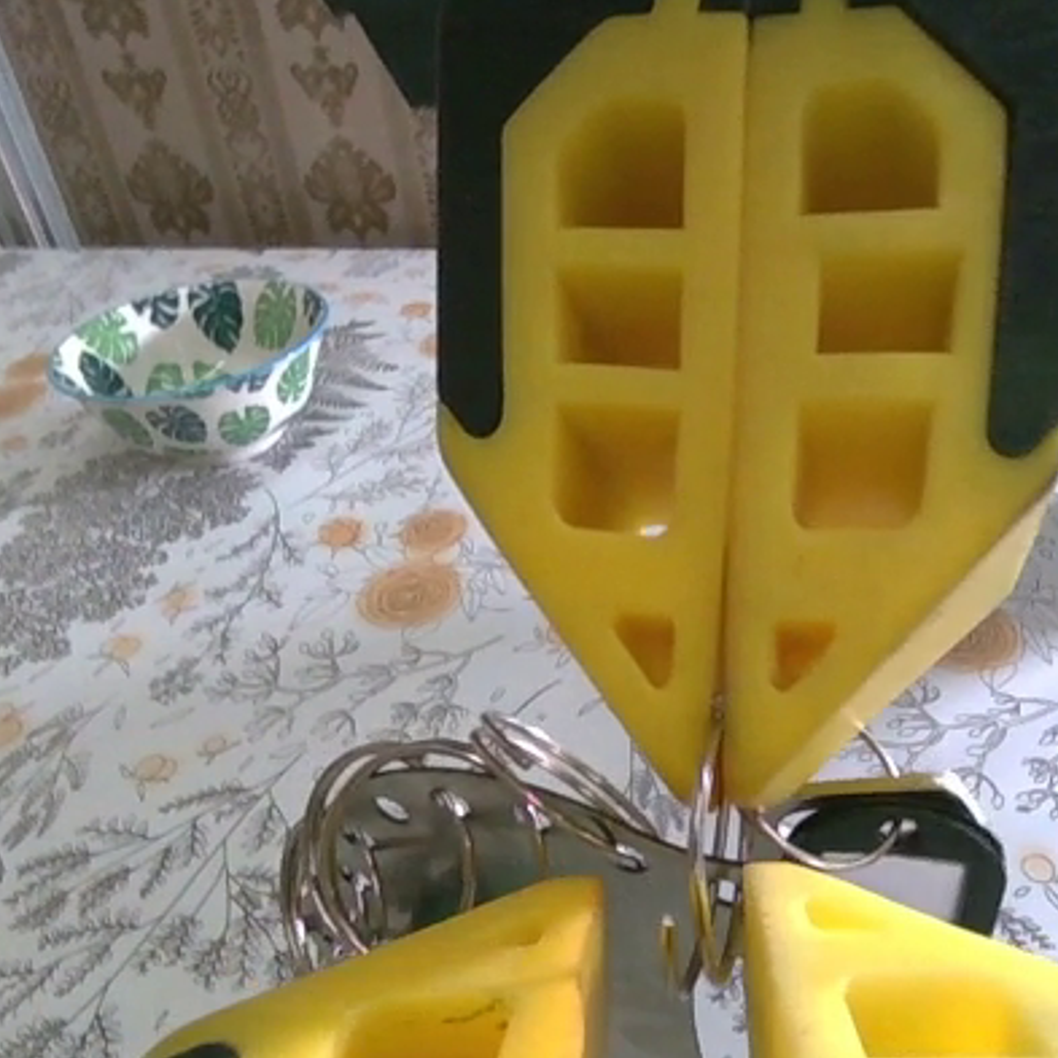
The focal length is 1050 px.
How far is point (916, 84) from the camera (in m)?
0.078
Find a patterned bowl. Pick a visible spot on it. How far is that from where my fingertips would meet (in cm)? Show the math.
Where the fingertips would meet: pixel (675, 921), depth ≈ 9.4 cm
Patterned bowl: pixel (181, 348), depth ≈ 51.6 cm
Forward = object depth - fingertip depth = 51.6 - 9.4 = 42.2 cm
Right of the fingertips ≈ -23.6 cm
Down from the fingertips ≈ -12.8 cm
Straight-line distance = √(forward² + right² + down²) = √(42.2² + (-23.6)² + (-12.8)²) = 50.0 cm
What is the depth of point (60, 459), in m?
0.496
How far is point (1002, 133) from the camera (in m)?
0.077
